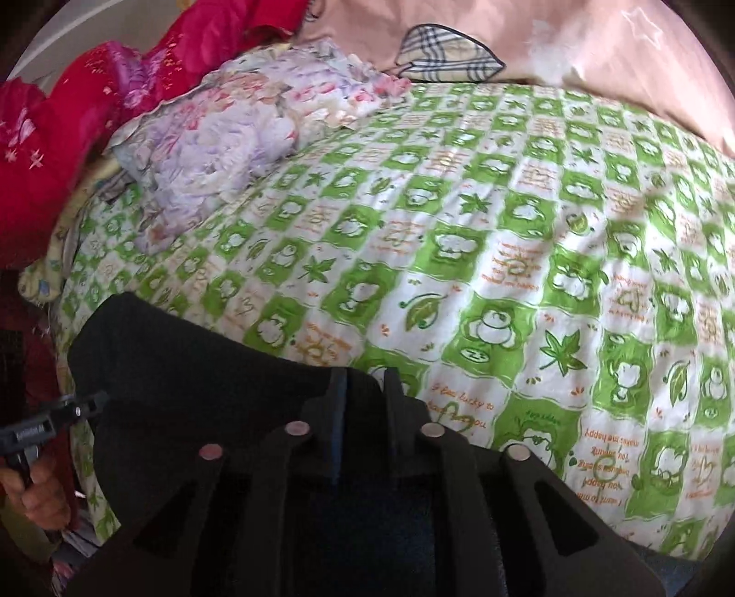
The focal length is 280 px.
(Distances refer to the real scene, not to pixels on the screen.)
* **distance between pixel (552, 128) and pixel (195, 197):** 43.4 cm.
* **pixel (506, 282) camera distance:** 14.6 cm.
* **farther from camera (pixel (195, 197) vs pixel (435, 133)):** Pixel (195, 197).
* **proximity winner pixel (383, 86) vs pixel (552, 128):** Pixel (552, 128).
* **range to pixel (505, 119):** 23.4 cm.
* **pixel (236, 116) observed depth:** 30.0 cm.
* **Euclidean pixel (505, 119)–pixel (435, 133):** 8.6 cm.
